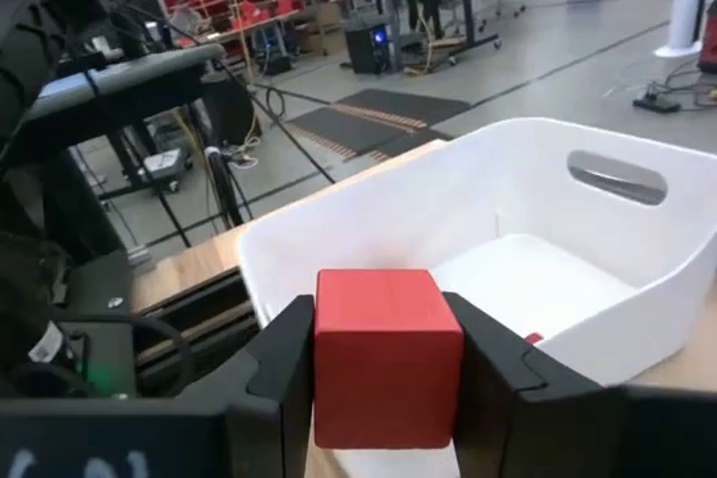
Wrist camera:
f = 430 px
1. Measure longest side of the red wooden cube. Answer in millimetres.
40
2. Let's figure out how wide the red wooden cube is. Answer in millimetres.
28
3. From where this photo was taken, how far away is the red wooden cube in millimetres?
82
